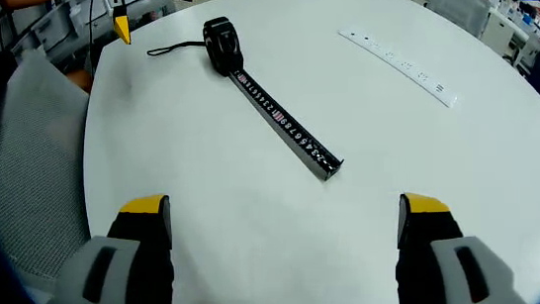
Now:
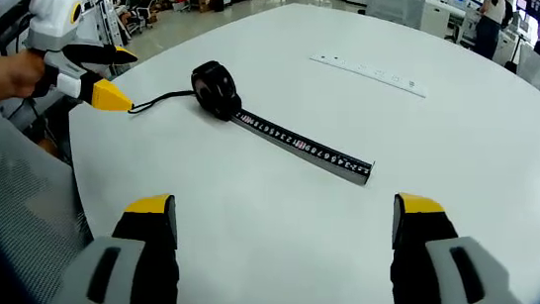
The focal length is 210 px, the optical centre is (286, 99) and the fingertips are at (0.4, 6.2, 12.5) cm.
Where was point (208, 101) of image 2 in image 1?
[211, 54]
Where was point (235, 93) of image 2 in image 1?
[239, 51]
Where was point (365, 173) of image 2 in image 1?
[329, 169]
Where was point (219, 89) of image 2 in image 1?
[219, 44]
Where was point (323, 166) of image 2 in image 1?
[291, 146]
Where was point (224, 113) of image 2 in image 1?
[223, 68]
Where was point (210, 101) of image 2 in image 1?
[212, 54]
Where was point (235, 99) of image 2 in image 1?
[237, 57]
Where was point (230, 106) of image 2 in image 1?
[230, 62]
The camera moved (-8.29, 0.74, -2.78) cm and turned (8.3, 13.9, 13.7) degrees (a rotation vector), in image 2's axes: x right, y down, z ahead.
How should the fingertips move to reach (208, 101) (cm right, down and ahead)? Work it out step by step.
Same point in image 1: (211, 54)
Lens distortion: small
Corrected for the turn = (211, 54) rotated by (-8.3, -13.9, -13.7) degrees = (143, 109)
Parallax in x = 143 - 208 = -65 px
Pixels from centre = 143 - 286 = -143 px
Depth = (focal length · move right - pixels from centre · move ahead) / parallax = (210 · (-8.29) - (-143) · (-2.78)) / (-65) = (-1740.9 - 397.54) / (-65) = -2138.44 / (-65) = 32.9 cm
Right of the camera ≈ -13.0 cm
Down from the camera ≈ 0.3 cm
From the fingertips = (right, down, depth) - fingertips = (-13.0, 0.3, 32.9) - (0.4, 6.2, 12.5) = (-13.4, -5.9, 20.4) cm
Between the fingers? no
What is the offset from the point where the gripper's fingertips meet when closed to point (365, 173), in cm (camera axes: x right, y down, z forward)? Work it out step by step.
Same point in image 1: (329, 169)
Lens distortion: too large to triangulate
Estimated depth ≈ 23.4 cm
Right of the camera ≈ 9.7 cm
Down from the camera ≈ 9.2 cm
From the fingertips = (right, down, depth) - fingertips = (9.7, 9.2, 23.4) - (0.4, 6.2, 12.5) = (9.3, 3.0, 10.9) cm
Between the fingers? no
